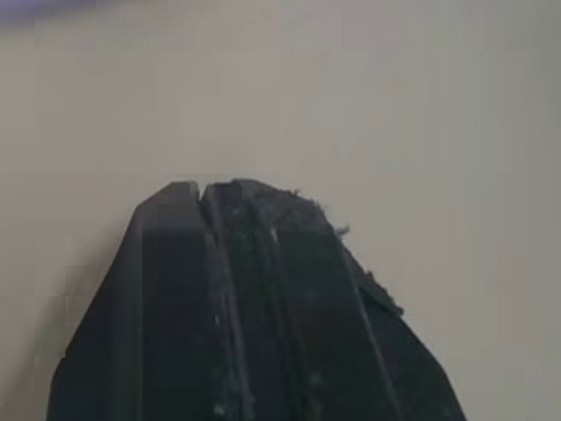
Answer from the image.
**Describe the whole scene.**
A dark, tapered shape with grooves running along it rises from the bottom of the view, and it is probably part of the gripper. Its right edge looks ragged. Behind it is a blurry, plain beige-grey surface, with a hint of pale purple at the top left.

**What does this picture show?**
It shows a dark, tapered object with rough edges, likely the gripper's own jaws, in front of a plain pale surface.

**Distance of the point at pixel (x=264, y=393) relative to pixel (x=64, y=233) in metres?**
~0.046 meters

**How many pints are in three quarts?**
There are six pints in three quarts.

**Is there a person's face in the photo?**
No, there isn't.

